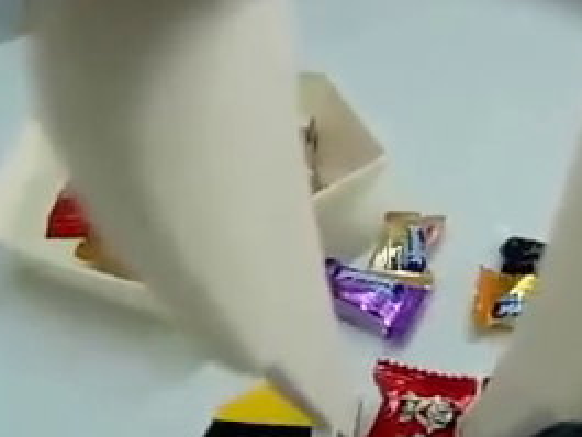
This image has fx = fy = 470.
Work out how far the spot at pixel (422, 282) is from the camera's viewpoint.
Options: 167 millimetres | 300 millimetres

167 millimetres

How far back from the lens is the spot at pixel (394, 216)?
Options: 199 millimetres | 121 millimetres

199 millimetres

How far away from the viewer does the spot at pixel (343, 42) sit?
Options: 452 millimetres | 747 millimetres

452 millimetres

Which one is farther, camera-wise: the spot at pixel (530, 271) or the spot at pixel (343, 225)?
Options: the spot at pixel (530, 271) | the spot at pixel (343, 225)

the spot at pixel (343, 225)

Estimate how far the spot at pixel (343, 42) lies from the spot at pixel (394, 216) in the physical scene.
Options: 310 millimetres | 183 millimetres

310 millimetres

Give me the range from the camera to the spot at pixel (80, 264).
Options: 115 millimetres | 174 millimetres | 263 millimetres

174 millimetres

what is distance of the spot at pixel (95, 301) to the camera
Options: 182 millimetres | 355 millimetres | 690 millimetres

182 millimetres

